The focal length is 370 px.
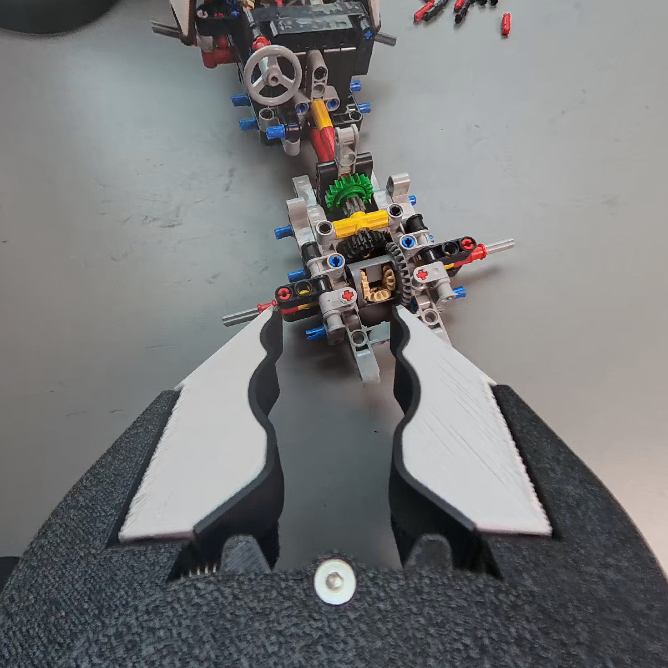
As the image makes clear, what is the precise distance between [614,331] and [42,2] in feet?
1.308

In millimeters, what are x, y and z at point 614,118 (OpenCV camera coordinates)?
(156, -118, 204)

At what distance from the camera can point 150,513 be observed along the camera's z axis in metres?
0.064

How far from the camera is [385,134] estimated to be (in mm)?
214

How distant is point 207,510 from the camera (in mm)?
64

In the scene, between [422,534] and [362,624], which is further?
[422,534]

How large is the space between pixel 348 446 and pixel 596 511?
0.100 m

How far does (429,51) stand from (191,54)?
15.5 cm

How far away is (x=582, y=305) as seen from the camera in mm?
167

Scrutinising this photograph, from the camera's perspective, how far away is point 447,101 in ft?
0.718

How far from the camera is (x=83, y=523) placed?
0.062 meters

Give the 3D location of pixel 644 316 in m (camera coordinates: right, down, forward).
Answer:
(0.140, -0.007, 0.163)

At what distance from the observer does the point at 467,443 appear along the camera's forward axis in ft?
0.252

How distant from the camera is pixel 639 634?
0.156 ft

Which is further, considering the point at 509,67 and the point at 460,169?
the point at 509,67

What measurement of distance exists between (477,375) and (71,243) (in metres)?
0.217

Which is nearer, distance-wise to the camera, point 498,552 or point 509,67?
point 498,552

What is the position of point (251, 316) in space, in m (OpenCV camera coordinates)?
(-0.036, -0.007, 0.164)

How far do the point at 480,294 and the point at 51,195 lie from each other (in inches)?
9.54

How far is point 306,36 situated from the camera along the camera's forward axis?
167 mm

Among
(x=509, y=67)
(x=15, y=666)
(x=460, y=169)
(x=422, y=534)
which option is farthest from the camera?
(x=509, y=67)

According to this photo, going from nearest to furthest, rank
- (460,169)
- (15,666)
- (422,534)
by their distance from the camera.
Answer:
(15,666) < (422,534) < (460,169)

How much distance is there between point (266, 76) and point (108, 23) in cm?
19.7
